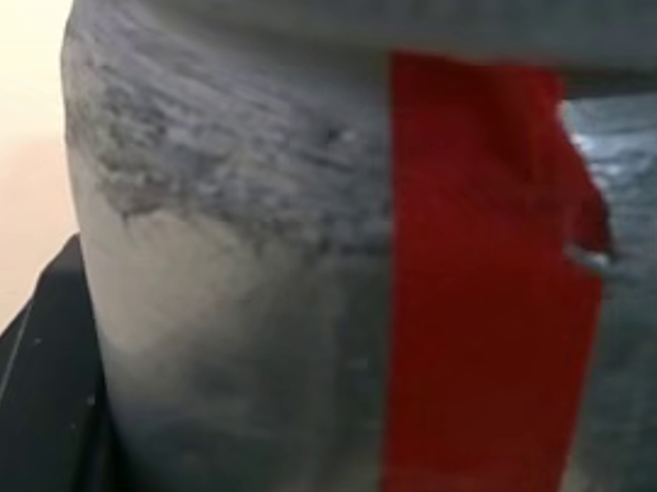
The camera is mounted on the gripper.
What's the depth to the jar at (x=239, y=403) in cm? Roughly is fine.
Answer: Its depth is about 6 centimeters.
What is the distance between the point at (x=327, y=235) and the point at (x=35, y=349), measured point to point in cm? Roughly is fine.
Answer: My estimate is 3 centimeters.
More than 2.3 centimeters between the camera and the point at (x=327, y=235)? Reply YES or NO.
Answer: YES
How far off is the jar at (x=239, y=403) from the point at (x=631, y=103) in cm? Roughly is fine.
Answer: Close to 3 centimeters.
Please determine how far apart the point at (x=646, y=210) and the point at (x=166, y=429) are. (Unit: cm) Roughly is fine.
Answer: Roughly 3 centimeters in a straight line.
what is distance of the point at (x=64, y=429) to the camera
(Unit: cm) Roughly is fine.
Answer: I'd estimate 6 centimeters.
